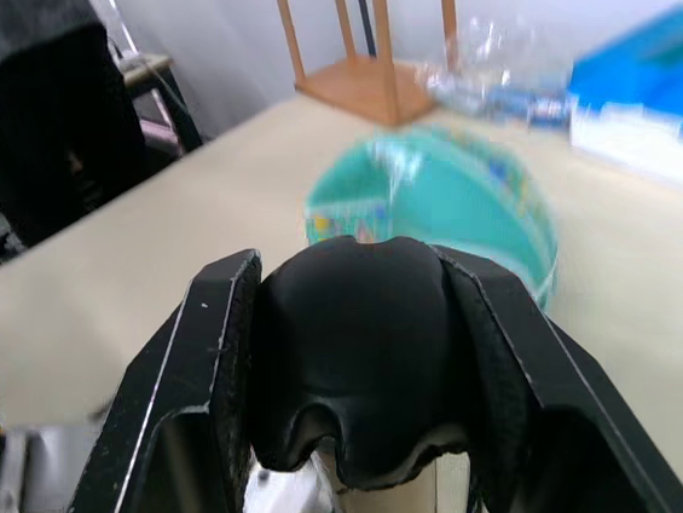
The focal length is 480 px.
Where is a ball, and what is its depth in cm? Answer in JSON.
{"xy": [441, 191], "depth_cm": 29.4}
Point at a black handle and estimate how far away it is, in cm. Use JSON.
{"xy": [349, 346], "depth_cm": 6.9}
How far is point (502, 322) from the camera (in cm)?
6.4
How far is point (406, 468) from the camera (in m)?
0.06
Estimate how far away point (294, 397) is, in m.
0.07
